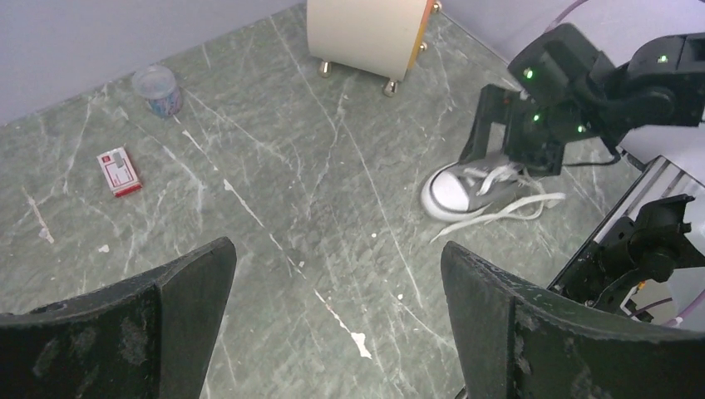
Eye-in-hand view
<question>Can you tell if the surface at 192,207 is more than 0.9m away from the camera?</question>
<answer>nope</answer>
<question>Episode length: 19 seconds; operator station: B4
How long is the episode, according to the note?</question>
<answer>19 seconds</answer>
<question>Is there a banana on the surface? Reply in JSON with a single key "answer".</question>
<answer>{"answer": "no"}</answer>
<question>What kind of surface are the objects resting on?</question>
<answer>A grey-green marble-look surface with white veins</answer>
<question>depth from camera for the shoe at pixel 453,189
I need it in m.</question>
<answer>0.541</answer>
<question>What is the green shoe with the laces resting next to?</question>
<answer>The shoe is grey, not green; it's by a black robot gripper</answer>
